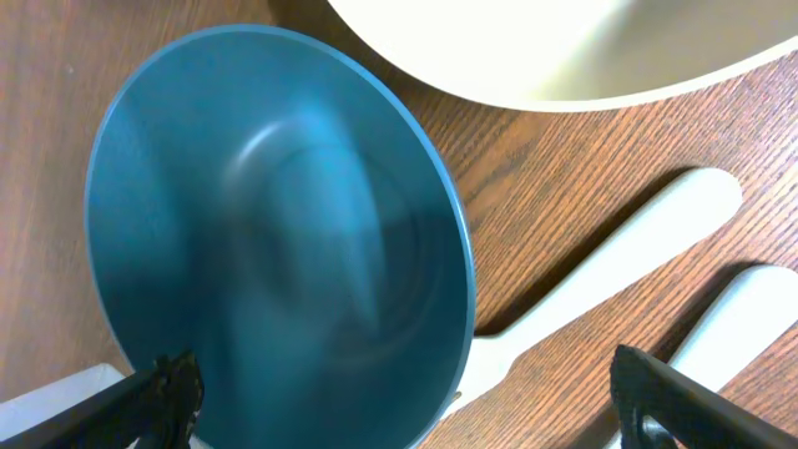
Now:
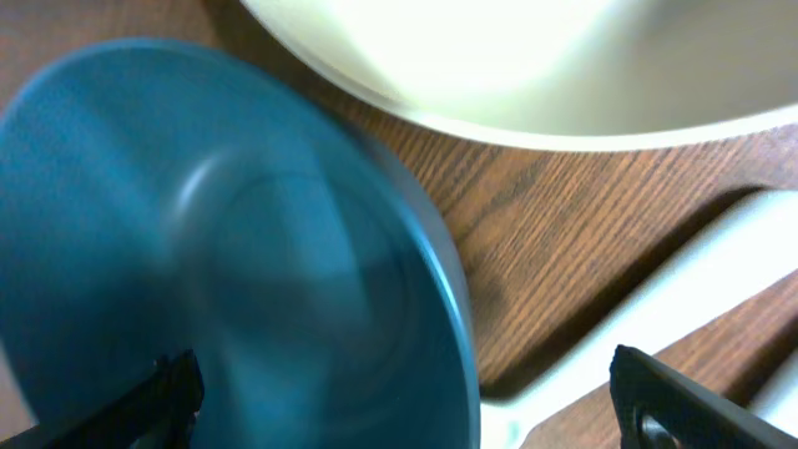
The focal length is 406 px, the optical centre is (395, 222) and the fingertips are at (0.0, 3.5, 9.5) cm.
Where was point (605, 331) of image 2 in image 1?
[574, 278]
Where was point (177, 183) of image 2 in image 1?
[236, 150]
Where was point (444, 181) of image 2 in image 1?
[455, 156]
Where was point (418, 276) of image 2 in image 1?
[430, 232]
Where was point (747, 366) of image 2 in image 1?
[685, 309]
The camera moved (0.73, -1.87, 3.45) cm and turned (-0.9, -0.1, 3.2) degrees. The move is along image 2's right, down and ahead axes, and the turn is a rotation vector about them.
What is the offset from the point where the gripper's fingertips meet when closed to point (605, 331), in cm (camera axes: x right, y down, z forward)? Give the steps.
Match in image 1: (574, 278)
Lens distortion: small
Without the rotation = (574, 278) rotated by (0.9, 0.1, -3.2) degrees = (577, 261)
Shift in y = 261 − 331 = -70 px
Pixels from centre = 261 − 222 = 39 px
Depth = (focal length × move down − pixels from centre × move ahead) / shift = (406 × (-1.87) − 39 × 3.45) / (-70) = (-759.22 − 134.55) / (-70) = -893.77 / (-70) = 12.8 cm
Right of the camera = (x − centre x) × depth / focal length = (605 − 395) × 12.8 / 406 = 6.6 cm
Down from the camera = (y − centre y) × depth / focal length = (331 − 222) × 12.8 / 406 = 3.4 cm
From the fingertips = (right, down, depth) − fingertips = (6.6, 3.4, 12.8) − (0.0, 3.5, 9.5) = (6.6, -0.1, 3.3) cm
Would closing now pinch that exact spot? no
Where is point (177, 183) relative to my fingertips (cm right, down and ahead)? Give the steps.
Match in image 1: (236, 150)
Lens distortion: small
Without the rotation = (236, 150) rotated by (0.9, 0.1, -3.2) degrees = (232, 152)
Shift in x = 232 − 177 = 55 px
Pixels from centre = 232 − 395 = -163 px
Depth = (focal length × move right − pixels from centre × move ahead) / shift = (406 × 0.73 − (-163) × 3.45) / 55 = (296.38 − (-562.35)) / 55 = 858.73 / 55 = 15.6 cm
Right of the camera = (x − centre x) × depth / focal length = (177 − 395) × 15.6 / 406 = -8.4 cm
Down from the camera = (y − centre y) × depth / focal length = (183 − 222) × 15.6 / 406 = -1.5 cm
From the fingertips = (right, down, depth) − fingertips = (-8.4, -1.5, 15.6) − (0.0, 3.5, 9.5) = (-8.4, -5.0, 6.1) cm
Would closing now pinch that exact spot? no
